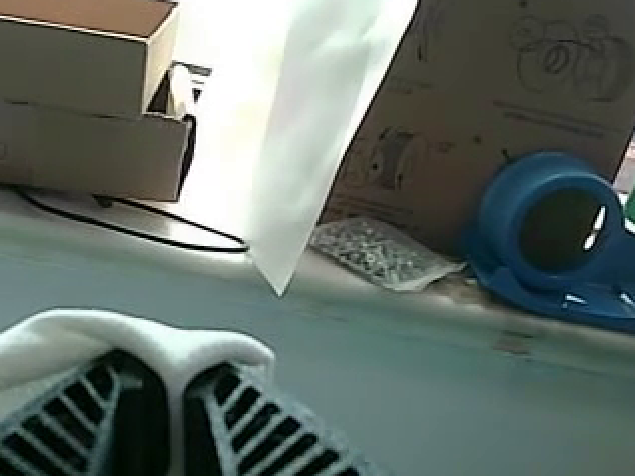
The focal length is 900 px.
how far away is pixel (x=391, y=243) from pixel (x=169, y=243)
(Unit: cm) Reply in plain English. Taking depth into account, pixel (x=169, y=243) and pixel (x=391, y=243) are 12.4 cm apart.
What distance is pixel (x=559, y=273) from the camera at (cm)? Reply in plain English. Looking through the camera, pixel (x=559, y=273) is about 52.1 cm away.
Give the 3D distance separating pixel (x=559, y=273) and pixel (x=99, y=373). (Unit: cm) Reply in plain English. distance from pixel (x=559, y=273) to pixel (x=99, y=373) is roughly 43.1 cm
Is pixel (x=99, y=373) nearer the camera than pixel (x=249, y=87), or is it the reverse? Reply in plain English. Depth-wise, of pixel (x=99, y=373) and pixel (x=249, y=87), the nearer is pixel (x=99, y=373).
